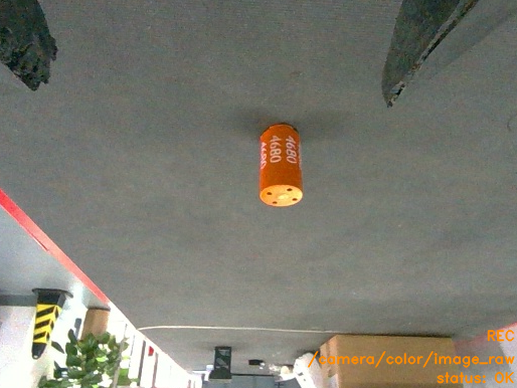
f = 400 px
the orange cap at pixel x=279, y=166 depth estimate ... 41.4 cm
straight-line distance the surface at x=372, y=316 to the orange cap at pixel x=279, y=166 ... 98.9 cm
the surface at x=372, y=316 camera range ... 124.7 cm
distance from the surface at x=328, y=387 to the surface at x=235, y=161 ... 134.5 cm
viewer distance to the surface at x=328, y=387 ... 155.4 cm
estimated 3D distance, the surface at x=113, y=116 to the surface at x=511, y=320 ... 138.7 cm
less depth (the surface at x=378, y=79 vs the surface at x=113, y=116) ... The surface at x=378, y=79
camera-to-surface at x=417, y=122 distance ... 43.7 cm
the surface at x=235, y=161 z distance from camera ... 51.2 cm
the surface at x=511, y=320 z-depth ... 128.2 cm
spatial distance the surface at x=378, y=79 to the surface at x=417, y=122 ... 8.7 cm
